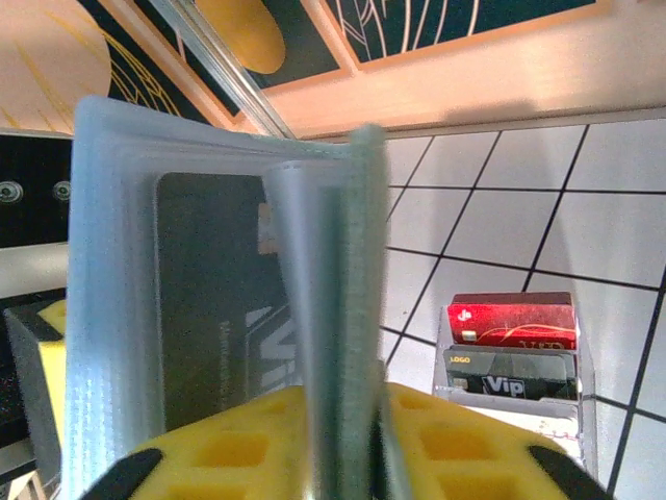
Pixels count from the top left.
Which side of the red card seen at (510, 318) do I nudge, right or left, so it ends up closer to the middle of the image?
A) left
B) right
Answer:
B
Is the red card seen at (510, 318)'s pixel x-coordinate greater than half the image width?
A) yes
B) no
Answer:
A
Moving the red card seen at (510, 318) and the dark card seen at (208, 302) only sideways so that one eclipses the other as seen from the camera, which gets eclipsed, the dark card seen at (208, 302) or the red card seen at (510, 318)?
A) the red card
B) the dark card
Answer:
A
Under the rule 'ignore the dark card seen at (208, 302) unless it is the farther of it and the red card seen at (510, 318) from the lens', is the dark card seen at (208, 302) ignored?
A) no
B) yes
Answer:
B
